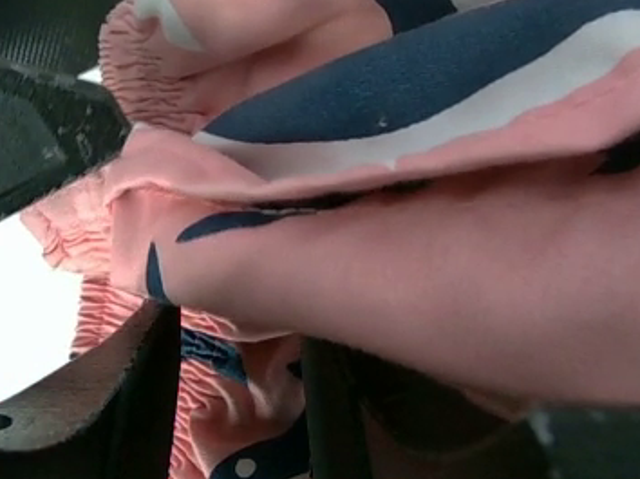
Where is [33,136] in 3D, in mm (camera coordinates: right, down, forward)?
(-50, -18, 115)

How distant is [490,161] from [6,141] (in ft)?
0.26

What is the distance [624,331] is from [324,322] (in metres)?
0.04

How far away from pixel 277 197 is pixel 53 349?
7.61 inches

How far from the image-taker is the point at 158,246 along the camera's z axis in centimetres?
12.3

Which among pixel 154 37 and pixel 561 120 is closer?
pixel 561 120

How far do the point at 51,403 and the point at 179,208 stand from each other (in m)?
0.05

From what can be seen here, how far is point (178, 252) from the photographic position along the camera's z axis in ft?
0.39

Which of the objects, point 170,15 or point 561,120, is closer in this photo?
point 561,120

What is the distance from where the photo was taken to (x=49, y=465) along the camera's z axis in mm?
64

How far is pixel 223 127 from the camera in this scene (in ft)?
0.43

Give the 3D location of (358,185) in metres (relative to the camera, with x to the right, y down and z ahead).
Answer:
(0.006, -0.009, 0.110)

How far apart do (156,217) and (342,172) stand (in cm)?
3.8

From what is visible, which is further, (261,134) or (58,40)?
(58,40)

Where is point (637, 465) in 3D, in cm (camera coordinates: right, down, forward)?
(1.7, 1.2, 3.9)

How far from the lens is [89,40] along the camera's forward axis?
0.587 ft

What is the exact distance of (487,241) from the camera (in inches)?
3.84

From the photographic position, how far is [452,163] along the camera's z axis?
0.10 meters

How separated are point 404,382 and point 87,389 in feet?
0.14

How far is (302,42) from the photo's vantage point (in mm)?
133

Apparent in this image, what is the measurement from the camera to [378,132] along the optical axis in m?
0.11
